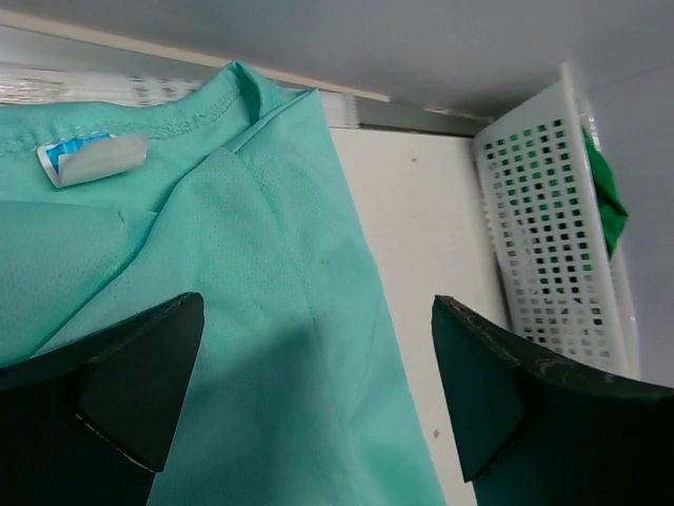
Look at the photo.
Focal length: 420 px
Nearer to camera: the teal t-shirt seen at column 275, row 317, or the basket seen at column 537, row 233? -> The teal t-shirt is nearer the lens.
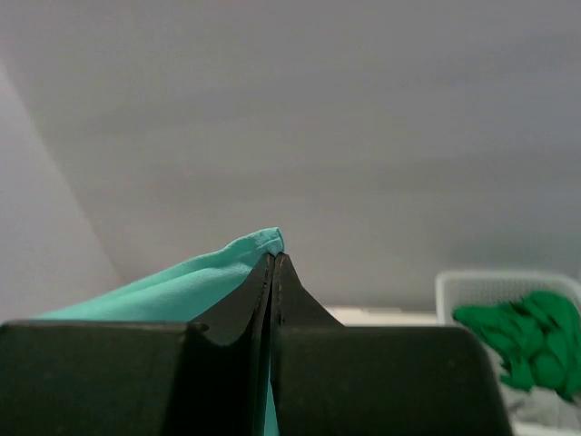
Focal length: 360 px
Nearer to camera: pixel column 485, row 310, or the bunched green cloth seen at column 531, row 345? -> The bunched green cloth seen at column 531, row 345 is nearer the lens.
